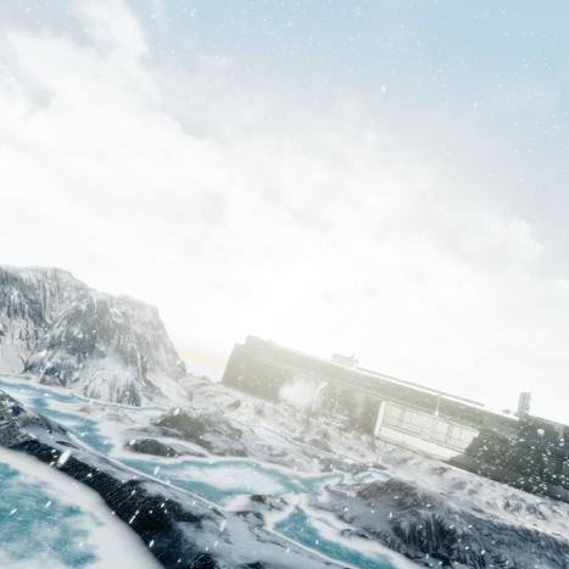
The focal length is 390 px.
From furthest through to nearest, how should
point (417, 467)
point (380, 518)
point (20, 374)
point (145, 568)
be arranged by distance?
point (417, 467) > point (20, 374) > point (380, 518) > point (145, 568)

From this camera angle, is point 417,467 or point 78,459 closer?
point 78,459

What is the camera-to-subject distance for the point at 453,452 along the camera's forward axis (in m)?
28.1

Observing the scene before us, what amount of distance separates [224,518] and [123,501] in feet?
8.61

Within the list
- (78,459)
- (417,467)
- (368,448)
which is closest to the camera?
(78,459)

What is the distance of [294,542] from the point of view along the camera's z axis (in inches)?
444

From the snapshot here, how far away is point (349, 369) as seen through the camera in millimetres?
34959

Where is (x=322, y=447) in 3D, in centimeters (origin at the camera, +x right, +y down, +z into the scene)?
(251, 1035, 2487)

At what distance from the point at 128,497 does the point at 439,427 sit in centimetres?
2457

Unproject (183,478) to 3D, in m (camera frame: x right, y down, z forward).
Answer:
(-3.52, 6.93, 14.48)

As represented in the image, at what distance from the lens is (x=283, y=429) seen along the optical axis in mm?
26970

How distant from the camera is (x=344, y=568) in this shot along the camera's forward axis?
9.97 m

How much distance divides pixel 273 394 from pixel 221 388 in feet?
14.5

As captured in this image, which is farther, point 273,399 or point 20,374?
point 273,399

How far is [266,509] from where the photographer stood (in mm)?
12834

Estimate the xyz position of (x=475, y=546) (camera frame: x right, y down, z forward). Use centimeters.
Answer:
(637, 867, 1275)

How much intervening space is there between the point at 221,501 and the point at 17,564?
246 inches

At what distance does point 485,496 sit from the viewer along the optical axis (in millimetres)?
22367

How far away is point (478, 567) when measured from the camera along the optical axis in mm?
12074

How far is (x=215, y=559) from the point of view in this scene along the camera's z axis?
339 inches

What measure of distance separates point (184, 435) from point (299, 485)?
5.57m

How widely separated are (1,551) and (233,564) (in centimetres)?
441

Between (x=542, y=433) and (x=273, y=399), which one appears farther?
(x=273, y=399)
